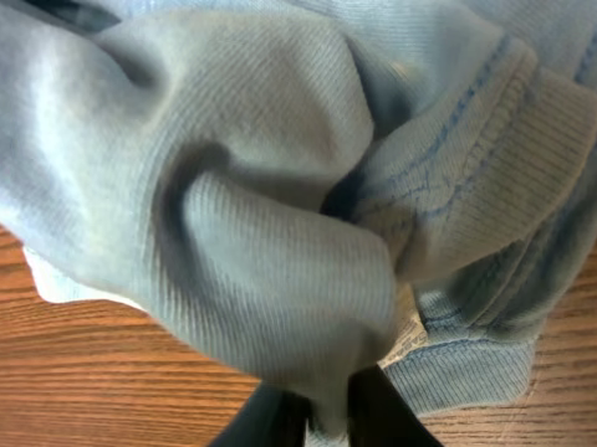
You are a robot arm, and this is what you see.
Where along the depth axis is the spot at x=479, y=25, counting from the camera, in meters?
0.079
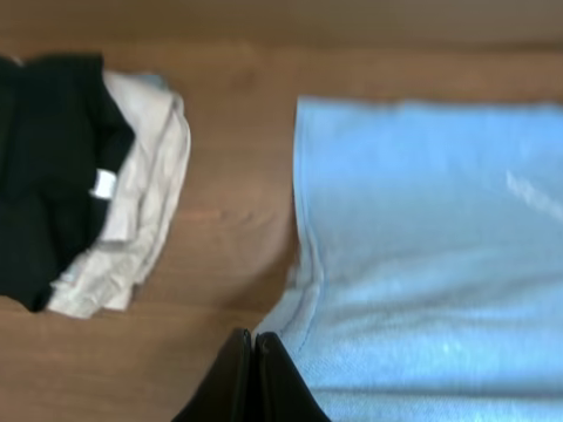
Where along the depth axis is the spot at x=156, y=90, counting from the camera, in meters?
0.452
